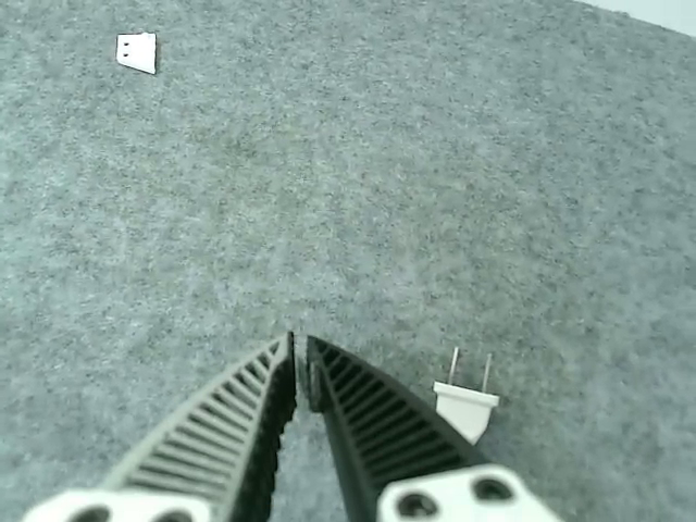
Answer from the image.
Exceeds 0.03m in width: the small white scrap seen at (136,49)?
no
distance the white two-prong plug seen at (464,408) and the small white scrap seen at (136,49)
roughly 21.5cm
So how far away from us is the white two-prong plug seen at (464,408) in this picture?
Estimated at 17.1cm.
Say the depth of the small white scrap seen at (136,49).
Around 23.7cm.
